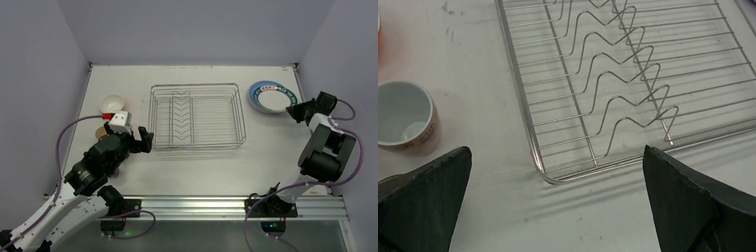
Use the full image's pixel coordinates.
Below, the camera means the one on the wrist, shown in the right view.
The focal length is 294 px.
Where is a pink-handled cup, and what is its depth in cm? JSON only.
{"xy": [397, 117], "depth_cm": 32.3}
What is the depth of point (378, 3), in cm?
41.2
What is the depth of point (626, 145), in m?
0.40
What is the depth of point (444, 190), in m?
0.12
